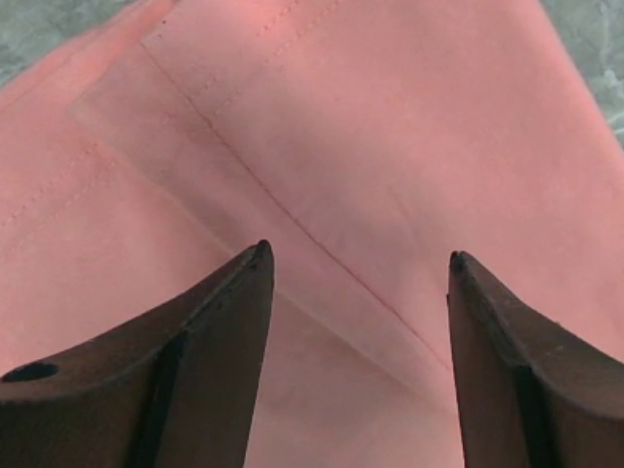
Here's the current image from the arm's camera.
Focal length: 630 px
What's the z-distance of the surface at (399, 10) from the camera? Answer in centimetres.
around 17.1 centimetres
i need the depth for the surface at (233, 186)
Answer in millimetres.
around 176 millimetres
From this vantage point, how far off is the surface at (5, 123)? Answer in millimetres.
around 158 millimetres
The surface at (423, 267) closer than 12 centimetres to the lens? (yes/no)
no
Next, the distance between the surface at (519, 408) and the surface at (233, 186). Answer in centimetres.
around 11.9 centimetres
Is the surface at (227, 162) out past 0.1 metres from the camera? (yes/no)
yes
